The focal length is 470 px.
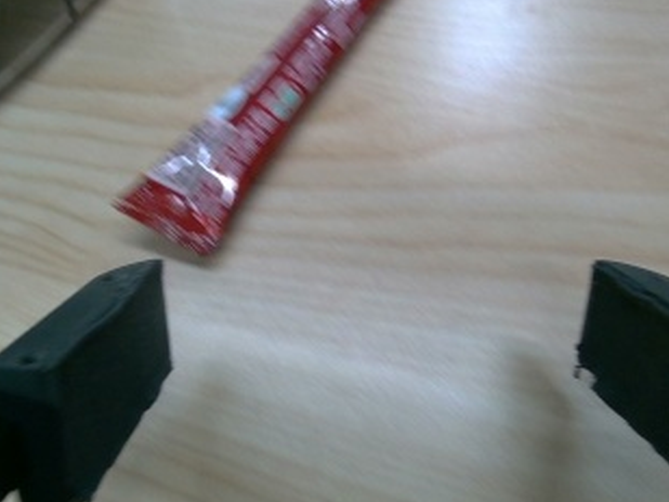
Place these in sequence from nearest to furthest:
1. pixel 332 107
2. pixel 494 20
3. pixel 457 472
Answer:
pixel 457 472 < pixel 332 107 < pixel 494 20

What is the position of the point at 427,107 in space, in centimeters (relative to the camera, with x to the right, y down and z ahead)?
(3.0, -4.7, 15.2)

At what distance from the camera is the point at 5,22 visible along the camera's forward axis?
5.93 inches

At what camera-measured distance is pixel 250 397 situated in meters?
0.107

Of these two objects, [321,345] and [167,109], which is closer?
[321,345]

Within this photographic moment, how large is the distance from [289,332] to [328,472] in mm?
33

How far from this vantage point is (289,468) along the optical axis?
10.0cm

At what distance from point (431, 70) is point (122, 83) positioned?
0.107 metres

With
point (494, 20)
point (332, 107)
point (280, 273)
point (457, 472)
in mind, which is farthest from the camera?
point (494, 20)

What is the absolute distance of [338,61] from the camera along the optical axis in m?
0.164

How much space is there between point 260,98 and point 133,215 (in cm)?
5.0

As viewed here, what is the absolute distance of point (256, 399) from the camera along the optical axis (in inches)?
4.21

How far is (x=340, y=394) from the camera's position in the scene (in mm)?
107

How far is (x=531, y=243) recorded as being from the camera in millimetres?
125

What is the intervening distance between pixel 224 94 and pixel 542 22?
0.391 feet

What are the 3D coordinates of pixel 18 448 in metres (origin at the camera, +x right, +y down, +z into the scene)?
(-0.039, 0.024, 0.058)

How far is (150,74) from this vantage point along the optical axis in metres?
0.164

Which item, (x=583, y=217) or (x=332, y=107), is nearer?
(x=583, y=217)

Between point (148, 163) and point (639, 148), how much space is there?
0.488 ft

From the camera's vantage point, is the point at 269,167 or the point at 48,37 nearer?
the point at 269,167

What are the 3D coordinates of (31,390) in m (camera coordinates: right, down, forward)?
(-0.036, 0.017, 0.056)

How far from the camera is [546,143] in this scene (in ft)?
0.468

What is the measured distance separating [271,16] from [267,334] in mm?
127
